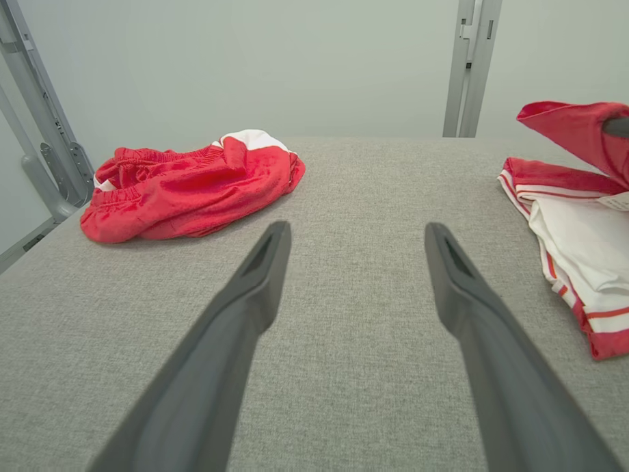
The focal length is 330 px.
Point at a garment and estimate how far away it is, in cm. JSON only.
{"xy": [169, 193], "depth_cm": 28.9}
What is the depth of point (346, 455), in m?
0.17
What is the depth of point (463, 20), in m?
0.68
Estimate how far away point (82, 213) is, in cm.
38.1
